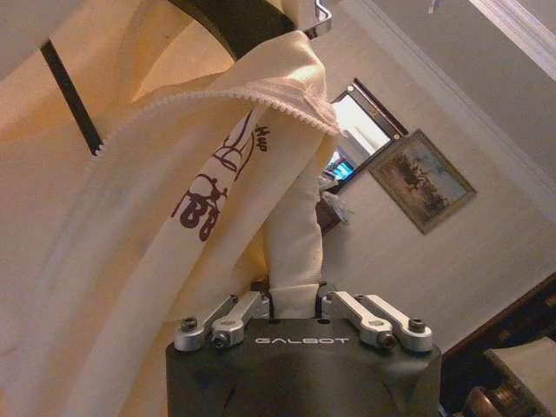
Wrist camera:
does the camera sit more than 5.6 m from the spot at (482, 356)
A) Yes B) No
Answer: B
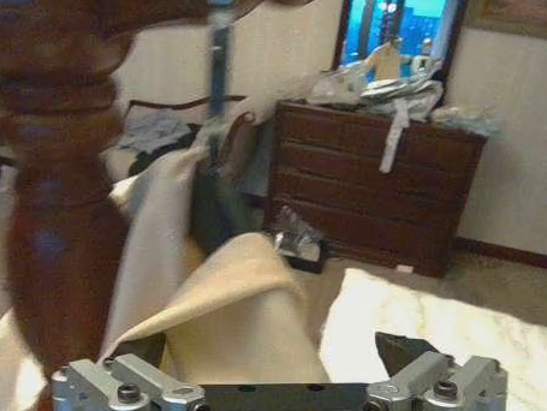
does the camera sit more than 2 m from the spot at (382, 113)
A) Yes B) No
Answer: A
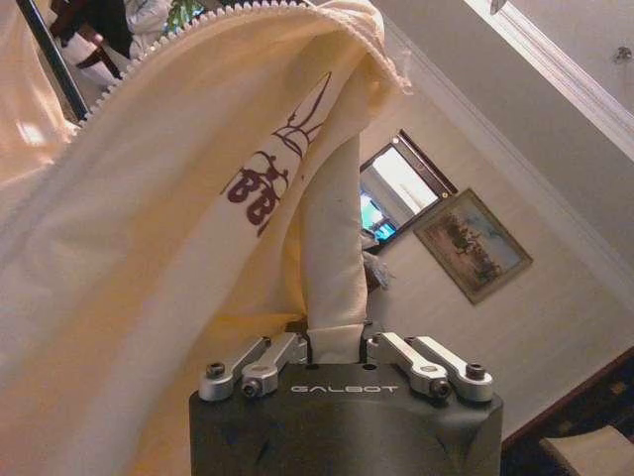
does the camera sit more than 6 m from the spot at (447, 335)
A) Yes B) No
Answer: B
